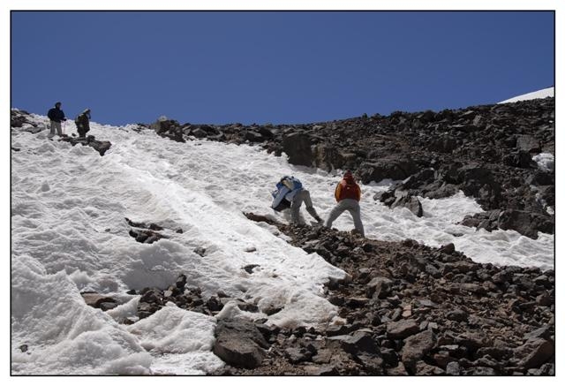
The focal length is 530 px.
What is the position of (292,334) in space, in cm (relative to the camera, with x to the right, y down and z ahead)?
(14, 197, 741)

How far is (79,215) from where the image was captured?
10.7m

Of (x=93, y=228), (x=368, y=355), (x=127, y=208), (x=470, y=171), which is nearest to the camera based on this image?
(x=368, y=355)

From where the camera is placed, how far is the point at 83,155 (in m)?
17.2

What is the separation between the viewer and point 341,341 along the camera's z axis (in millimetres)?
6969

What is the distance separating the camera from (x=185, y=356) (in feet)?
21.6

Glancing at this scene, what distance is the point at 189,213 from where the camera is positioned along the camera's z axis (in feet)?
42.3

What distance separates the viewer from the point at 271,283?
9000mm

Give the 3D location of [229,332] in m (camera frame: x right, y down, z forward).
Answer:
(-0.70, 1.82, 6.94)

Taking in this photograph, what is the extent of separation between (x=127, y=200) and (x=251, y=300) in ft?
19.2

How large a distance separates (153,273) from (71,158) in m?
9.02

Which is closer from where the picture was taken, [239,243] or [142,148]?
[239,243]

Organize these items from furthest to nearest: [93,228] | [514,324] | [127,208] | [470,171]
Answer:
1. [470,171]
2. [127,208]
3. [93,228]
4. [514,324]

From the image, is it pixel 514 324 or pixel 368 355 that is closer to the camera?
pixel 368 355

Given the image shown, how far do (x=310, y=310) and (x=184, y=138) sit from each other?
16960 mm

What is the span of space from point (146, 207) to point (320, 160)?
402 inches

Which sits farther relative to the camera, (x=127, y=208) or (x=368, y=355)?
(x=127, y=208)

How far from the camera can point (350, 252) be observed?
1114 centimetres

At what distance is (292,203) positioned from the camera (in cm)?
1462

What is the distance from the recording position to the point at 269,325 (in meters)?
7.64

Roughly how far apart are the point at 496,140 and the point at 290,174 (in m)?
10.6

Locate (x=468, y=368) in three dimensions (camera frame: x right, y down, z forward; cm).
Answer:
(230, 218, 659)

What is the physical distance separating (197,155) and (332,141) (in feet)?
23.6
